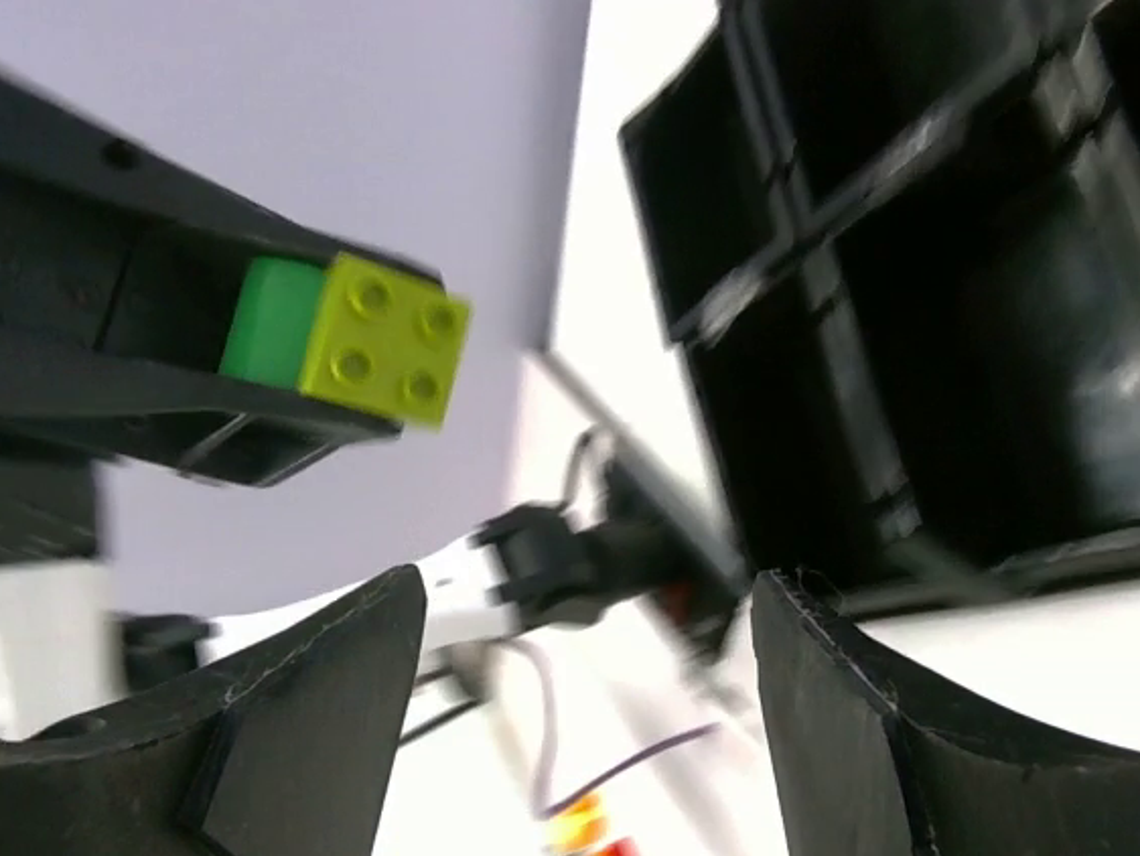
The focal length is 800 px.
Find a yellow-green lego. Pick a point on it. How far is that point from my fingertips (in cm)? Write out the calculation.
Where the fingertips would meet: pixel (585, 581), depth ≈ 14.9 cm
Yellow-green lego: pixel (388, 333), depth ≈ 18.0 cm
Forward = object depth - fingertip depth = 18.0 - 14.9 = 3.1 cm
Right of the fingertips ≈ -4.6 cm
Down from the fingertips ≈ -5.2 cm
Total distance = √(forward² + right² + down²) = √(3.1² + (-4.6)² + (-5.2)²) = 7.6 cm
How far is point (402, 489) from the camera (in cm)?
86.2
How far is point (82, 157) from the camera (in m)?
0.185
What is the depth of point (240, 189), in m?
0.627
